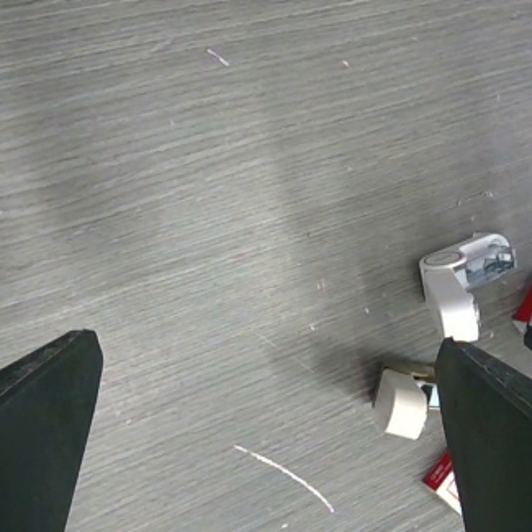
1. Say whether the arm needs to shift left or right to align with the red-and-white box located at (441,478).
Right!
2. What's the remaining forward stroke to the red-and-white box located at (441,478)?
It's 0.067 meters.
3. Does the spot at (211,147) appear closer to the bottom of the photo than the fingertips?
No.
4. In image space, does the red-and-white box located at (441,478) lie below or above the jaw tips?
In the photo, the red-and-white box located at (441,478) is below the jaw tips.
